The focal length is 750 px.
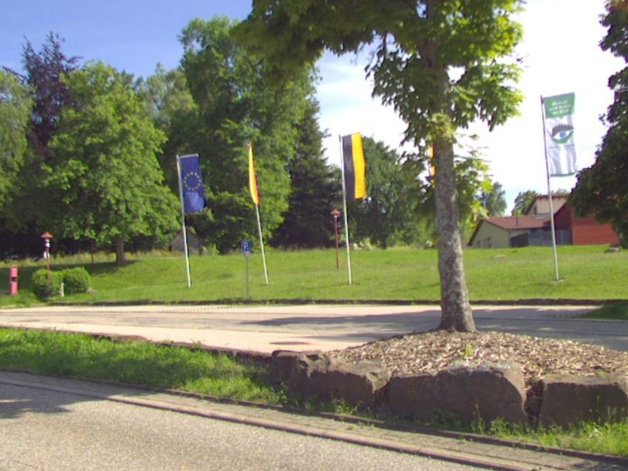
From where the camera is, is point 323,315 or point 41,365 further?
point 323,315

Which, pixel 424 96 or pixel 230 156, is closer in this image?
pixel 424 96

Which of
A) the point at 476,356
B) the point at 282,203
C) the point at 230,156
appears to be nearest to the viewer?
the point at 476,356

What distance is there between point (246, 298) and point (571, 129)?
1668 centimetres

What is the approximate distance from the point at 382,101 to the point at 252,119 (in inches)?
2402

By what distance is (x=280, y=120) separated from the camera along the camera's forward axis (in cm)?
7063

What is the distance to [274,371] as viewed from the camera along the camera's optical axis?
945 cm

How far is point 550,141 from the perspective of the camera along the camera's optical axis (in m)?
29.4

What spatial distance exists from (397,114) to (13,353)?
281 inches

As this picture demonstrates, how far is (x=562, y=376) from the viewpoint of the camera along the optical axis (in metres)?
6.29

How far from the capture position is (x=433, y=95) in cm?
872

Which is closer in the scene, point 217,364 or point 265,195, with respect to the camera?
point 217,364

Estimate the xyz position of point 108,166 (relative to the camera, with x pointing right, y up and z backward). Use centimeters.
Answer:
(-1344, 432, -4893)

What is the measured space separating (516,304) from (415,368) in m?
20.2

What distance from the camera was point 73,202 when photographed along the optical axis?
4718 centimetres

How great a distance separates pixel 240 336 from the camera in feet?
58.7

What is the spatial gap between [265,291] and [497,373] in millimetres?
31418

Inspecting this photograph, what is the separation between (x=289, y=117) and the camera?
229 ft

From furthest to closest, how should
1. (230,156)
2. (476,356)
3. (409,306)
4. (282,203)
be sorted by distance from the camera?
(282,203), (230,156), (409,306), (476,356)

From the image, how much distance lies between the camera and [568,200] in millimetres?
23260

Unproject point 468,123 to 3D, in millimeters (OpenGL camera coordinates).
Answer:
(1842, 1302, -9077)

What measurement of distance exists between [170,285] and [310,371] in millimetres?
42728

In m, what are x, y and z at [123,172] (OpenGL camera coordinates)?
(-12.89, 4.14, -50.77)
